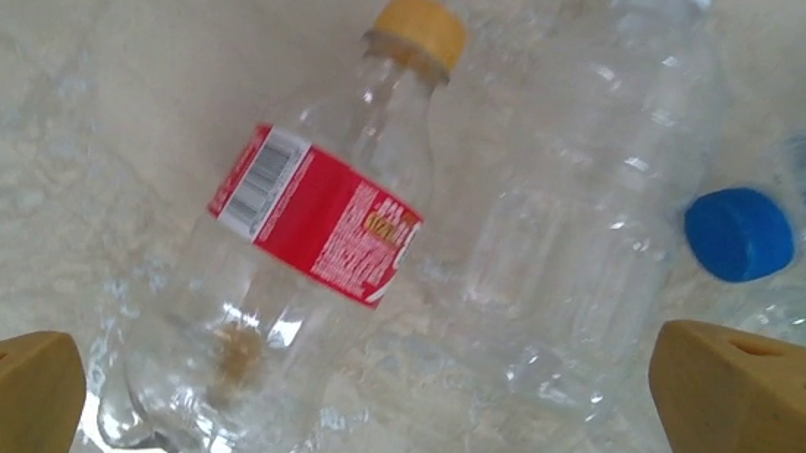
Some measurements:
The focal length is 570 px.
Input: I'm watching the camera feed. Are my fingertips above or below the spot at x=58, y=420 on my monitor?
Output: Above.
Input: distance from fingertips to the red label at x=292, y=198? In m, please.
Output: About 0.065m.
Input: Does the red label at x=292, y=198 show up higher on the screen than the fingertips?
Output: Yes.
